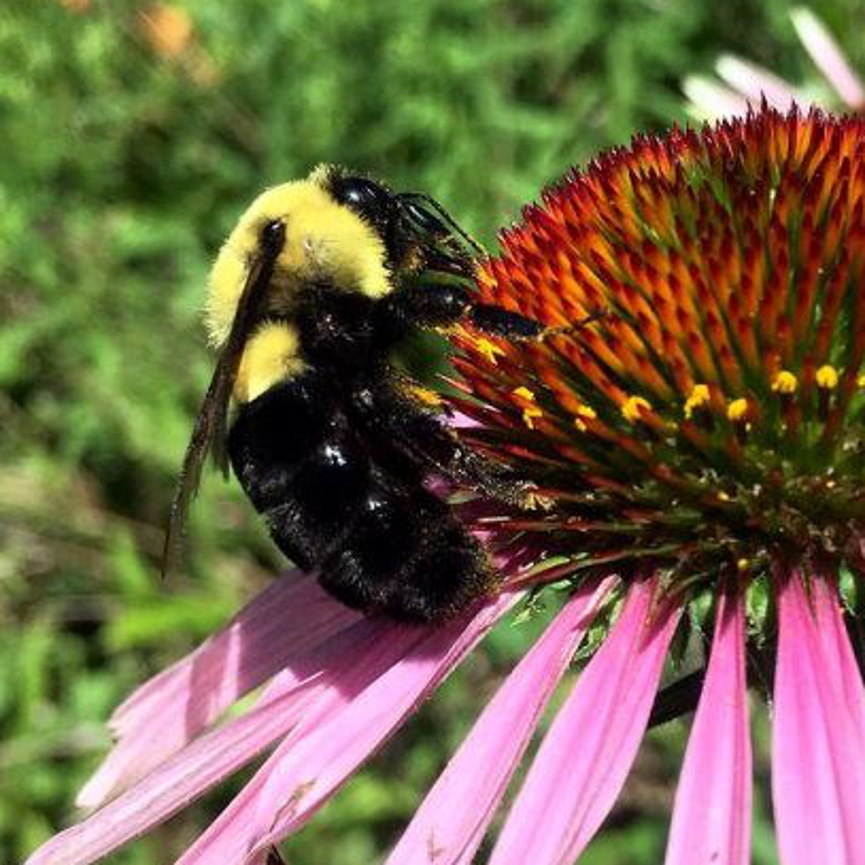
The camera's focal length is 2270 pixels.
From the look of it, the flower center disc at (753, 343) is 12.0 cm from the camera.
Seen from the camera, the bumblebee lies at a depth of 12.4 cm.
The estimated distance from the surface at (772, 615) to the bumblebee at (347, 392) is 2.7 cm.
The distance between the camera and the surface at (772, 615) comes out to 11.5 cm.
